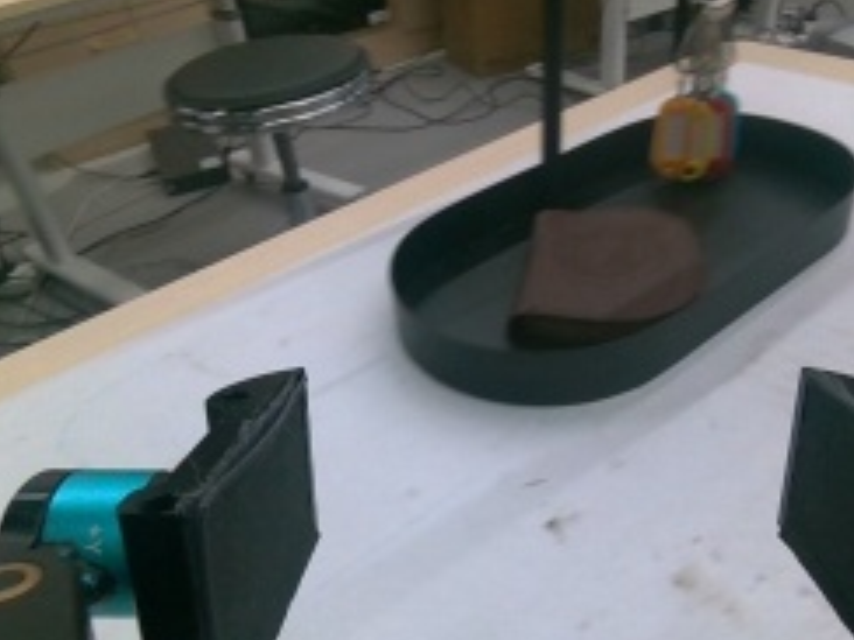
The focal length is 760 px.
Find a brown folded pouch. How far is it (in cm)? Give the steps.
Location: (614, 271)
Edges: (526, 276), (705, 276)
Span in the image = 705 - 526 = 179 px
Physical span ≈ 8.4 cm
Depth = focal length · physical span / span in the image = 760 · 8.4 / 179 = 35.7 cm
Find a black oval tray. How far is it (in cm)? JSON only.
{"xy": [761, 278], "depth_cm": 36.8}
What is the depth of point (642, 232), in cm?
38.4
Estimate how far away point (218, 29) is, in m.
1.75
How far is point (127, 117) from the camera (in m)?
1.69
